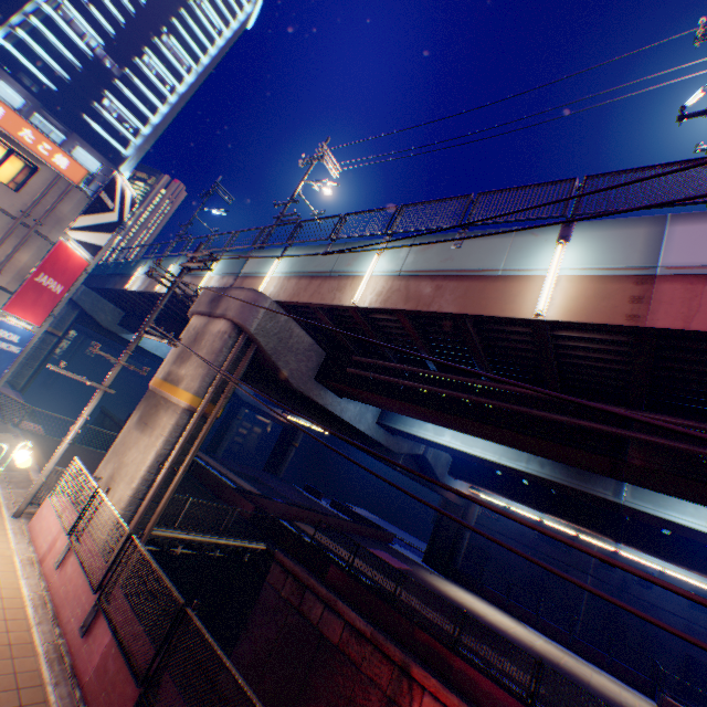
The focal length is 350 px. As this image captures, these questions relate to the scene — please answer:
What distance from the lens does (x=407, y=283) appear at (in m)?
9.75

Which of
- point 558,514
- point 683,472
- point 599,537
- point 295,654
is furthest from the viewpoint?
point 599,537

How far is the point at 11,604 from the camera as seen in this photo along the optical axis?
7027 mm

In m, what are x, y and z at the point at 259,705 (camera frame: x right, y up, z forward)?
(-1.11, -4.12, 4.14)

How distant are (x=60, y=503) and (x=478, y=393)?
11.8m

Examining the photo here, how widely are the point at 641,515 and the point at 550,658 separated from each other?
50.8ft

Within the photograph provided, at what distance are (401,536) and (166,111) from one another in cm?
6317

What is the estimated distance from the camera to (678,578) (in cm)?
3212

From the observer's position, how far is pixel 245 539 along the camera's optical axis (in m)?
17.0

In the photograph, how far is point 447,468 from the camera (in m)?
26.6

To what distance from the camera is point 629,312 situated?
6367 mm

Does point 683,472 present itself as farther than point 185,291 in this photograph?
No

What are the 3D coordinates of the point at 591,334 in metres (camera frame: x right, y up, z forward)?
(4.98, 0.40, 7.39)

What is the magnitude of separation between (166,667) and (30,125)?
21913 mm

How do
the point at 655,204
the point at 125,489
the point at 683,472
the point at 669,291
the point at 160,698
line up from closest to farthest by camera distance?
1. the point at 655,204
2. the point at 160,698
3. the point at 669,291
4. the point at 683,472
5. the point at 125,489

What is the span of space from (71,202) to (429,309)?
19.2m

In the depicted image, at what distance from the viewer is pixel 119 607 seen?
266 inches

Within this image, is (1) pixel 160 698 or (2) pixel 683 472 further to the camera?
(2) pixel 683 472

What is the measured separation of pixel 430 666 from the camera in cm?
1229

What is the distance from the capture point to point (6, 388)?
25156 millimetres

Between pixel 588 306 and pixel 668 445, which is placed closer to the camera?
pixel 588 306

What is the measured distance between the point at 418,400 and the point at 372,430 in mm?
7382

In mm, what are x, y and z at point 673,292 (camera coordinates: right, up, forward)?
(5559, 1066, 6145)
